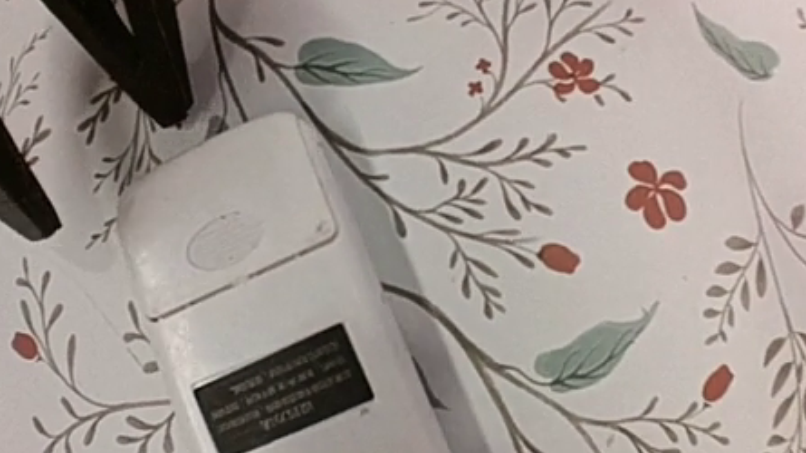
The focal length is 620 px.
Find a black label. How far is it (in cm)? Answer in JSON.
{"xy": [307, 383], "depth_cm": 12.5}
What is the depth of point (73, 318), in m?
0.151
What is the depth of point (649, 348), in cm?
13.7
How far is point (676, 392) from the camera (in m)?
0.135
